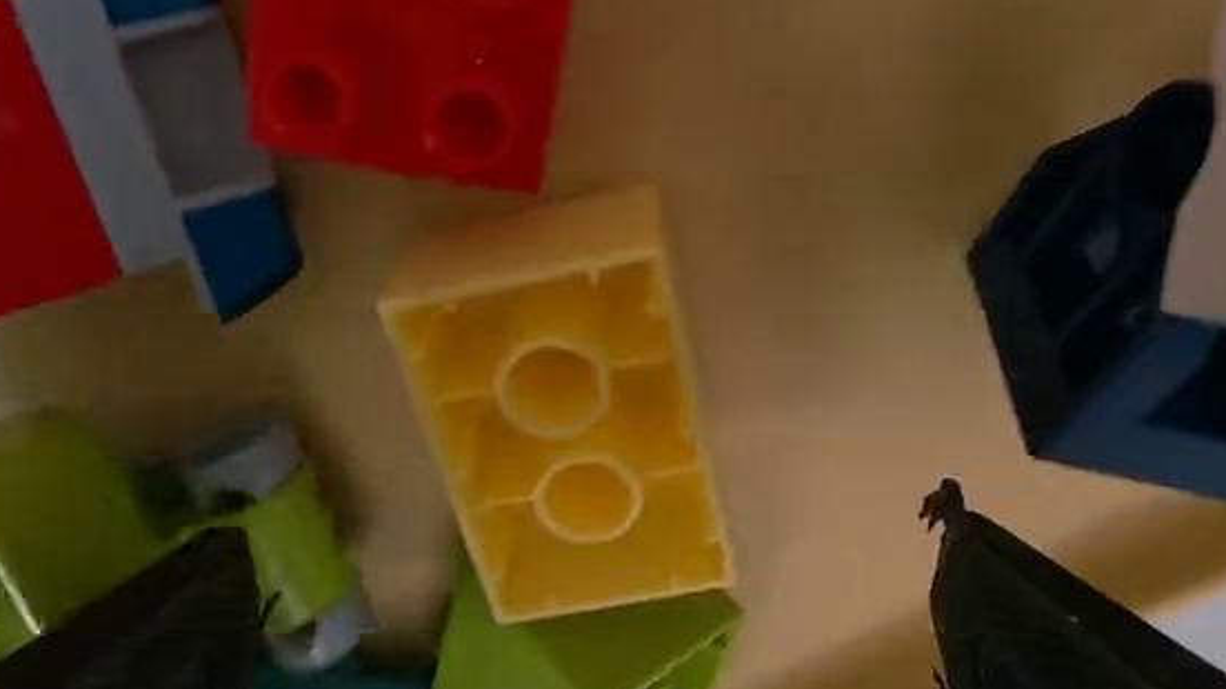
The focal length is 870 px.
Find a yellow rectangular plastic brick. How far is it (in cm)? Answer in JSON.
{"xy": [536, 332], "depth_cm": 9.6}
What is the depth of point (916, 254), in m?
0.117
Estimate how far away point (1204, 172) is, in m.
0.070
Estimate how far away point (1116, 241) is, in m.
0.090
